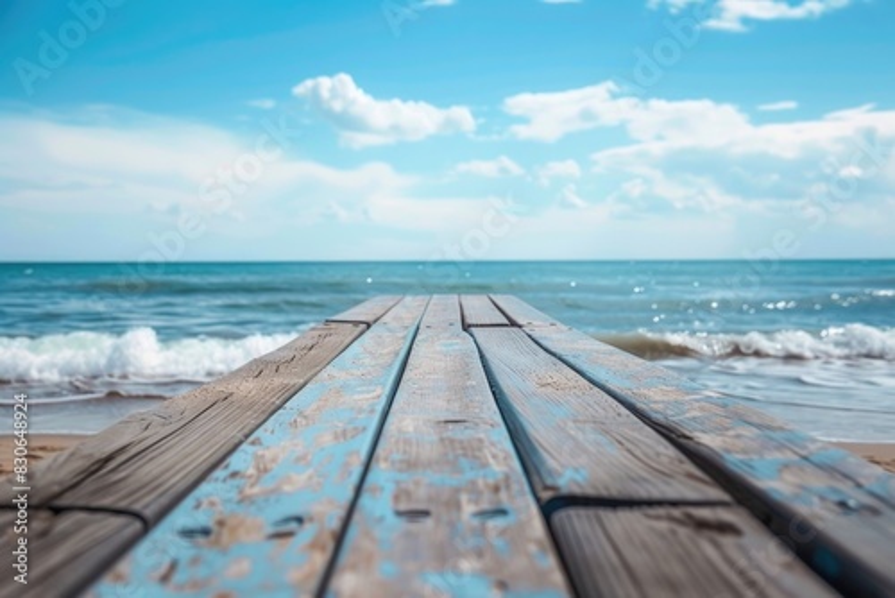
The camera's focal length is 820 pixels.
1. Looking at the weathered wooden plank at column 582, row 432, how wide is it, in cm? Roughly is fine. Write numbers in words.
fourteen centimetres
